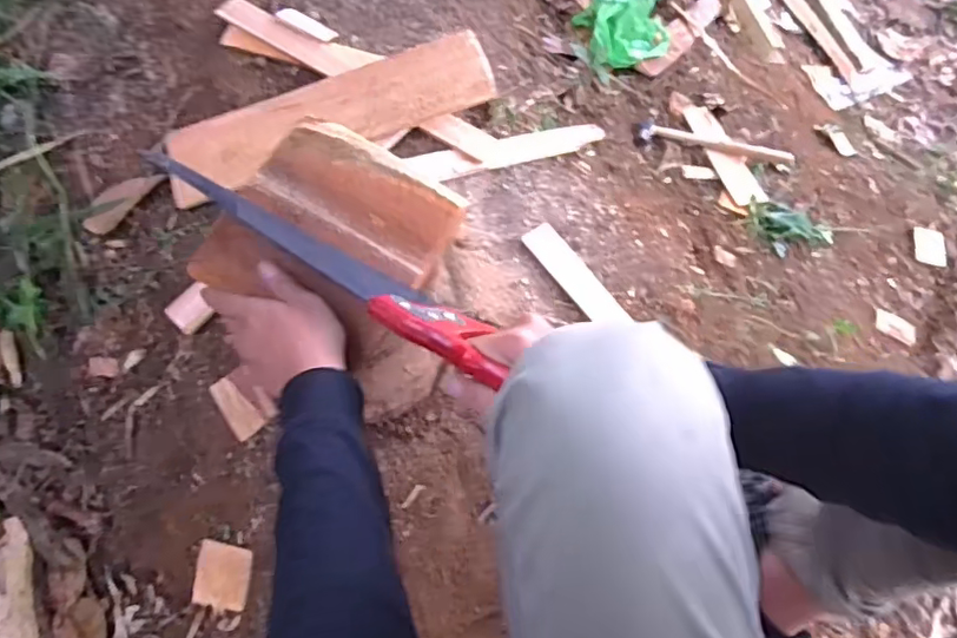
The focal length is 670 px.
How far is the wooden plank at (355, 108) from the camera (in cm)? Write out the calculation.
Opposite edges: (190, 166), (489, 60)
Physical size ≈ 38.1 cm
Apparent size = √((489 - 190)² + (166 - 60)²) = 317 px
Depth = focal length × physical size / apparent size = 670 × 38.1 / 317 = 80.5 cm
